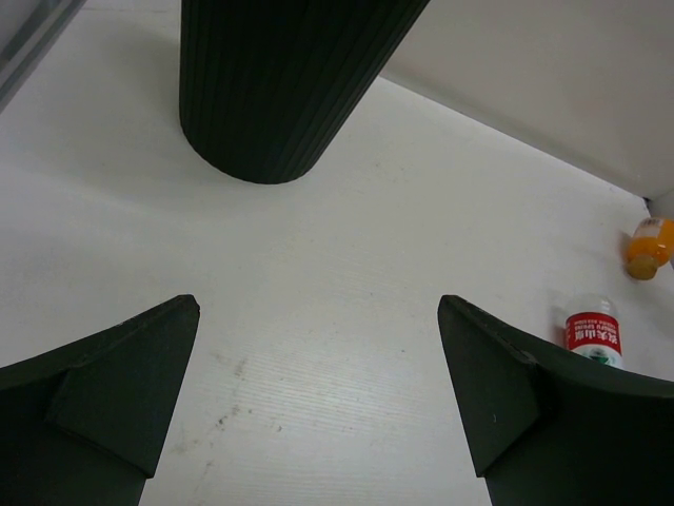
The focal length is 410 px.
<question>Compare the depth of the spot at [539, 463] and the spot at [594, 228]. Which is farther?
a) the spot at [539, 463]
b) the spot at [594, 228]</question>
<answer>b</answer>
<question>How far away does the spot at [642, 232] sit from the point where this was shot?
a) 39.1 cm
b) 148.6 cm
c) 76.2 cm
d) 289.7 cm</question>
<answer>c</answer>
<question>Tell me which of the spot at [241, 215] and the spot at [620, 17] sits nearer to the lens.
a) the spot at [620, 17]
b) the spot at [241, 215]</question>
<answer>b</answer>
<question>For the log: distance between the spot at [620, 17] and the spot at [642, 232]?
a) 37.3 cm
b) 24.0 cm
c) 15.4 cm</question>
<answer>a</answer>
<question>Now find how far the spot at [594, 228] is from the spot at [21, 197].
a) 144.6 cm
b) 86.5 cm
c) 51.7 cm</question>
<answer>b</answer>
<question>I'd like the distance from the camera to the spot at [320, 106].
a) 39.1 cm
b) 20.9 cm</question>
<answer>a</answer>
